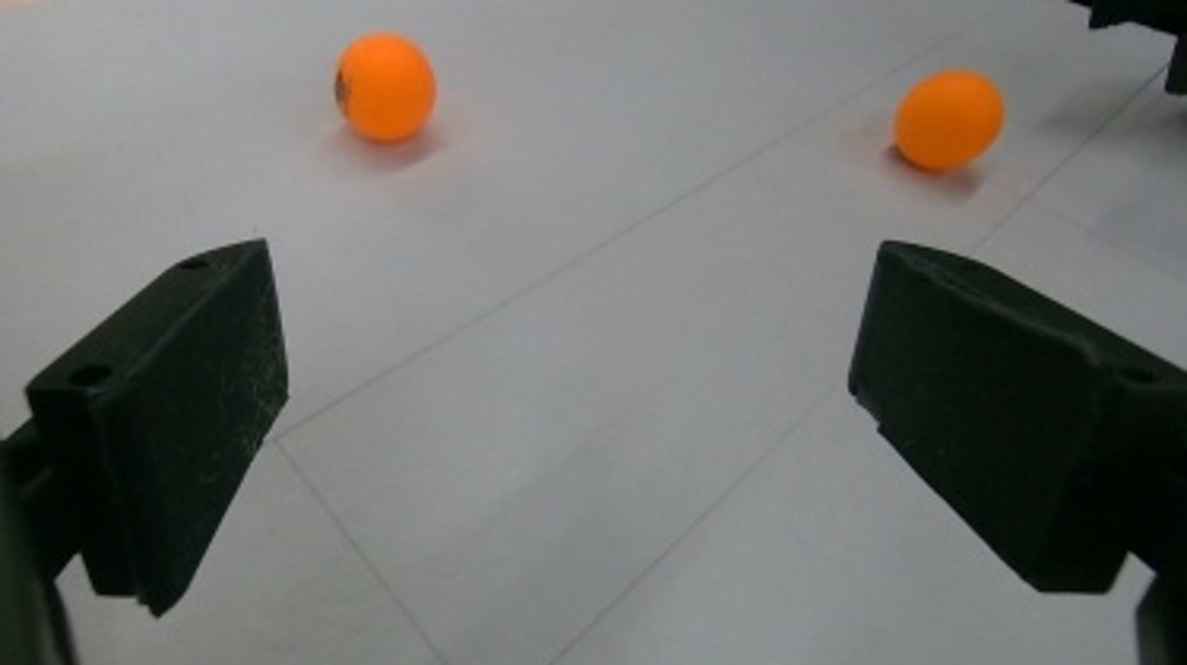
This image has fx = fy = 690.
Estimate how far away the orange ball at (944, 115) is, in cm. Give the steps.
True size ~ 3.9 cm
Edges: (916, 87), (983, 154)
Size in the image = sqrt((983 - 916)**2 + (154 - 87)**2) = 95 px
Distance from the camera = focal length * true size / size in the image = 690 * 3.9 / 95 = 28.3 cm
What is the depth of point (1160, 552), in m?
0.06
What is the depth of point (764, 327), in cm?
23.2
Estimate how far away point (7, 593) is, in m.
0.05
